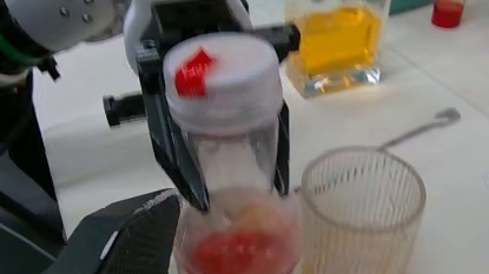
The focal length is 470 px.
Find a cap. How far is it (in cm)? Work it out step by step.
Location: (226, 94)
Edges: (166, 91), (280, 77)
Apparent size = sqrt((280 - 166)^2 + (91 - 77)^2) = 115 px
Physical size ≈ 3.6 cm
Distance from the camera = focal length * physical size / apparent size = 470 * 3.6 / 115 = 14.7 cm
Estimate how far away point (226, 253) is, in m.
0.182
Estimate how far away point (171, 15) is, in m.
0.219
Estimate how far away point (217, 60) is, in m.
0.145
